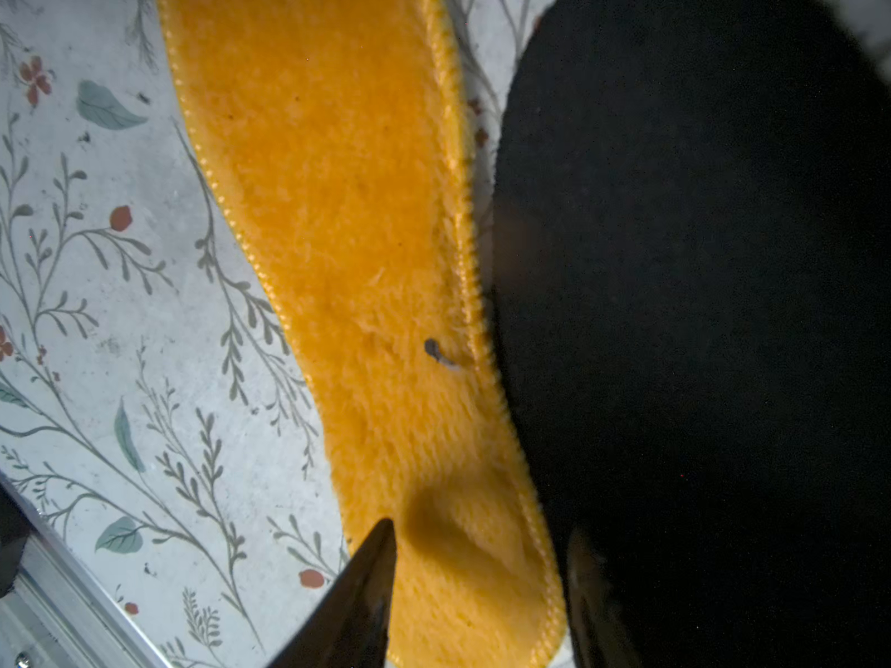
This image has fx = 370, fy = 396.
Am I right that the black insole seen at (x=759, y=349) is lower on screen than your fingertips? no
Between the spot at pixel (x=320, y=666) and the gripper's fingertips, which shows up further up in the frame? the gripper's fingertips
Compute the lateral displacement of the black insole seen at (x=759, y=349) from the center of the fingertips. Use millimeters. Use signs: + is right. +54
